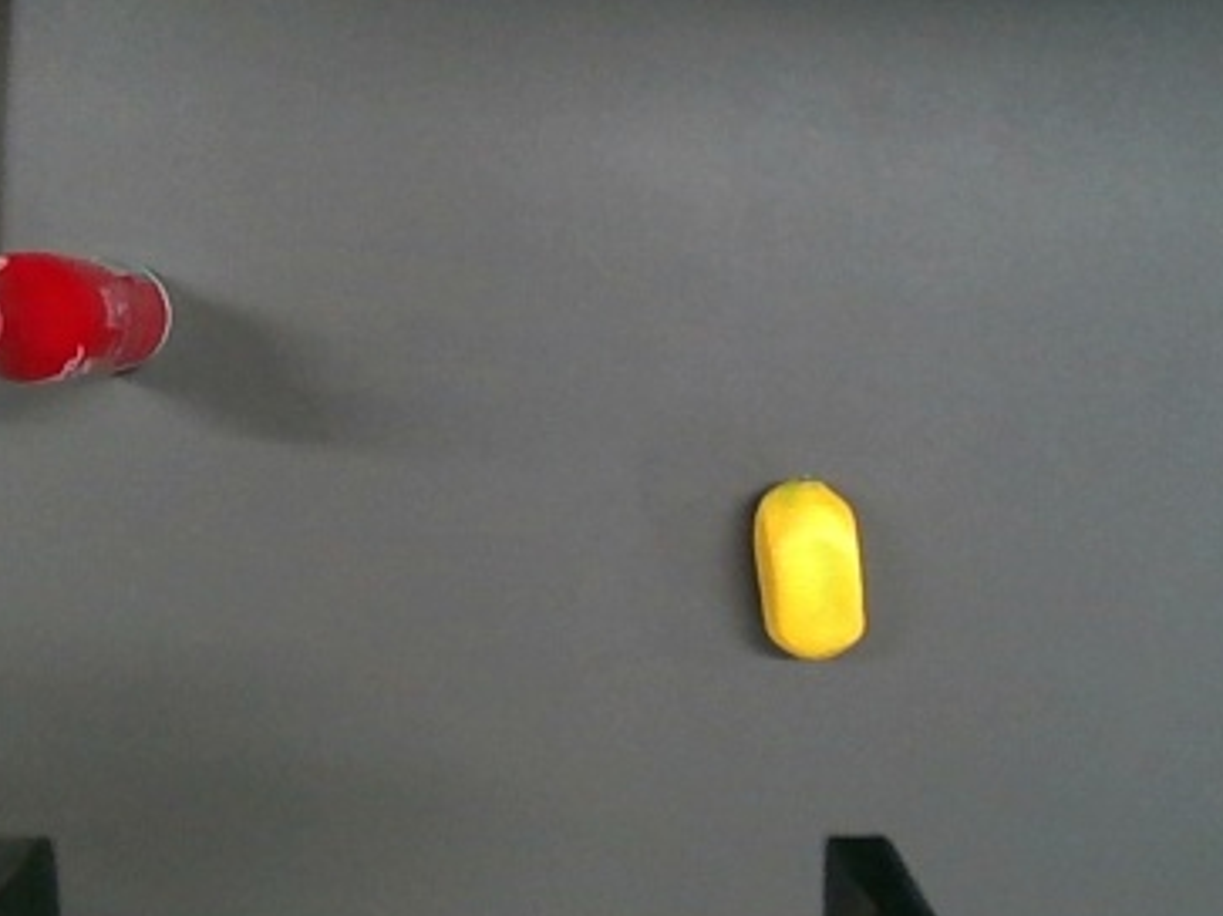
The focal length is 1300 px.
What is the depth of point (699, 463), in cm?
61.7
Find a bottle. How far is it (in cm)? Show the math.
Location: (38, 314)
Edges: (35, 254), (35, 378)
Apparent size = 378 - 254 = 124 px
Physical size ~ 4.8 cm
Distance from the camera = focal length * physical size / apparent size = 1300 * 4.8 / 124 = 50.3 cm
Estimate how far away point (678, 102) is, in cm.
60.3
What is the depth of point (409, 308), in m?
0.61
